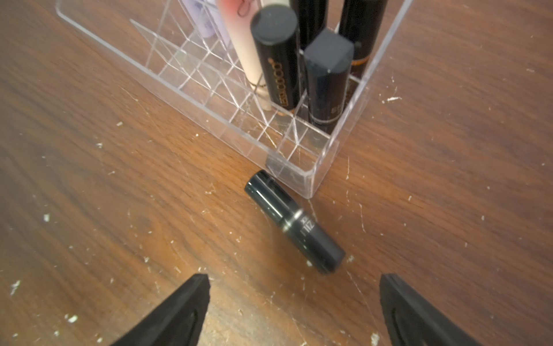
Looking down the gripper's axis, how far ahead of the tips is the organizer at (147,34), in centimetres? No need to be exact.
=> 19 centimetres
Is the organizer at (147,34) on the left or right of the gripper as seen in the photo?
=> left
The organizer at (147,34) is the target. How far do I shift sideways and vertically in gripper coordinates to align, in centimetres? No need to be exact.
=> left by 15 centimetres, up by 12 centimetres
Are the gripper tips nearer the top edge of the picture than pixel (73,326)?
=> yes
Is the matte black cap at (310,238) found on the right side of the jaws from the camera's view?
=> yes
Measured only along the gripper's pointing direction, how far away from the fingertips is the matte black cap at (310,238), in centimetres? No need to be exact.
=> 3 centimetres
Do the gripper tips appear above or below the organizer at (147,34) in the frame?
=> below
